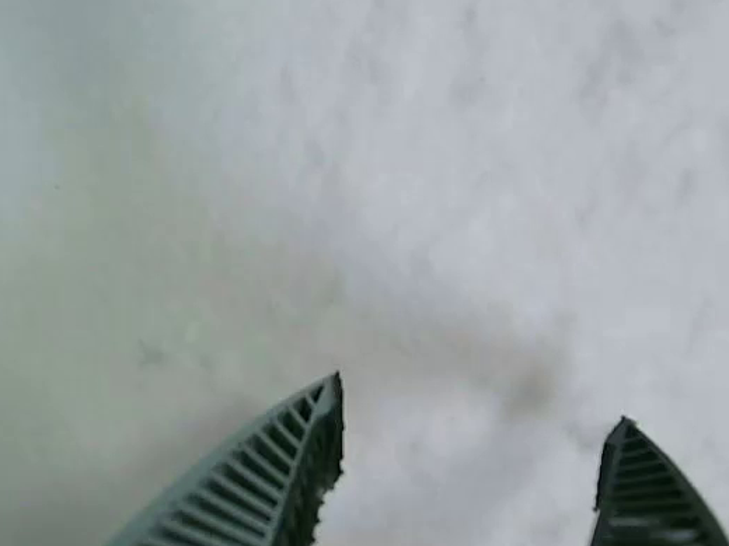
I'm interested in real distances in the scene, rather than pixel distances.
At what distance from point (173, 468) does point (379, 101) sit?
0.10m

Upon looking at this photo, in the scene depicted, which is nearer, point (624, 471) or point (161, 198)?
point (624, 471)

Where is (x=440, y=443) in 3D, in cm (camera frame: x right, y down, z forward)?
(1.7, 3.8, 14.3)

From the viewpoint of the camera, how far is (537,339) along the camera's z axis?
13.9 centimetres

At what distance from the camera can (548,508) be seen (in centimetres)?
14.1

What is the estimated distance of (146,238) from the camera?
5.97 inches

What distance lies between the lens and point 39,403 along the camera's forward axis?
157 millimetres

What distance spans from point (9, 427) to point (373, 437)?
0.298 ft

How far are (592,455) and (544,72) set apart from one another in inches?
3.29

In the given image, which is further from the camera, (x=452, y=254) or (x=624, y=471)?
(x=452, y=254)

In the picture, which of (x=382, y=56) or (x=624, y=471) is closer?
(x=624, y=471)

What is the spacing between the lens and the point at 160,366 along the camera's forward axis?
0.15 meters

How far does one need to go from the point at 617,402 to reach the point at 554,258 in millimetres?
34

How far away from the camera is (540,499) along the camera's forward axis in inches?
5.53

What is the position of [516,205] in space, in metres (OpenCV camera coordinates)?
(0.033, -0.015, 0.139)

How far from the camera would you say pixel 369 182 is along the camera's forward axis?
0.471ft

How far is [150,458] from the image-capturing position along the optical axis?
0.15m

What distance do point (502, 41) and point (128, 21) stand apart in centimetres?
8.6

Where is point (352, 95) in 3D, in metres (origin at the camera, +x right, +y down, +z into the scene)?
(-0.003, -0.040, 0.144)

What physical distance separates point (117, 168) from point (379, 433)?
3.45 inches

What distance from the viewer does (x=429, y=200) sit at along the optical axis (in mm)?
142
